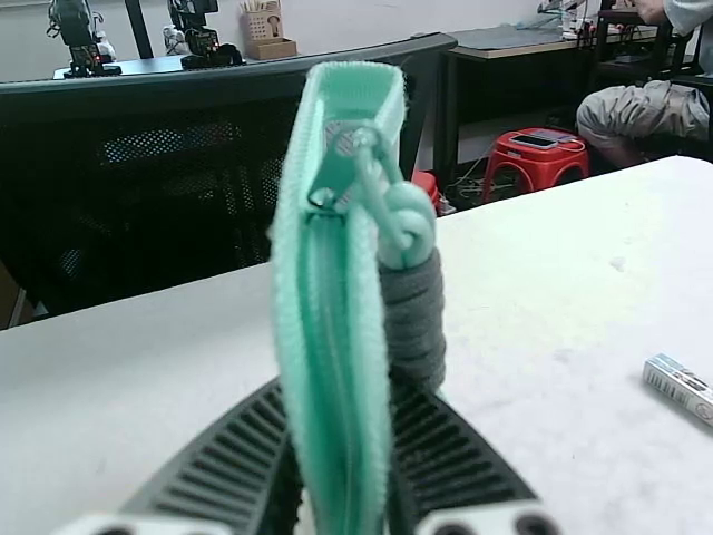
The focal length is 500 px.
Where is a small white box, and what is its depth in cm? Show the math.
Pixel: (680, 386)
Endpoints: (673, 402), (693, 373)
Apparent size = √((693 - 673)² + (402 - 373)²) = 35 px
Real size ≈ 2.3 cm
Distance = focal length × real size / apparent size = 500 × 2.3 / 35 = 32.9 cm
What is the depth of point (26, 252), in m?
0.536
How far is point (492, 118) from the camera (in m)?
2.381
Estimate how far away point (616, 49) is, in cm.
200.2
